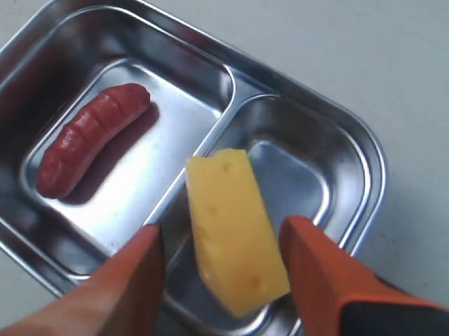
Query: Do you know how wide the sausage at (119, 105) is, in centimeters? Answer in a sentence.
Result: The true width of the sausage at (119, 105) is 2.5 cm.
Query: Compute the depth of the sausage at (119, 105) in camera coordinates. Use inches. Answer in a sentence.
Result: The sausage at (119, 105) appears at a camera distance of 8.9 in.
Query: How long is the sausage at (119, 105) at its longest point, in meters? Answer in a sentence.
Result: At full length, the sausage at (119, 105) measures close to 0.092 m.
